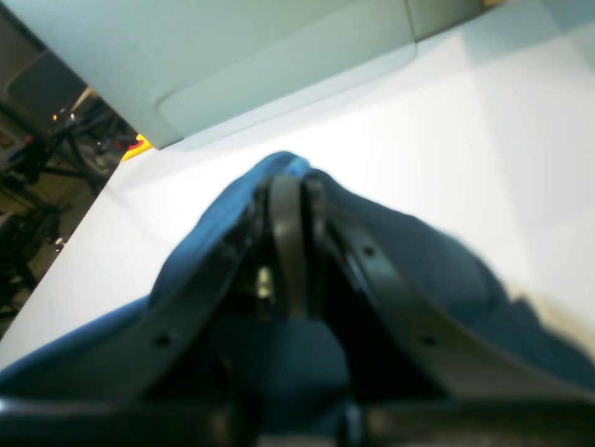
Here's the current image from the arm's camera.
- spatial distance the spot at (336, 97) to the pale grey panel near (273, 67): 16 centimetres.
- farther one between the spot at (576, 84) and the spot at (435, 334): The spot at (576, 84).
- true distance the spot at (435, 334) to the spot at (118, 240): 73 centimetres.
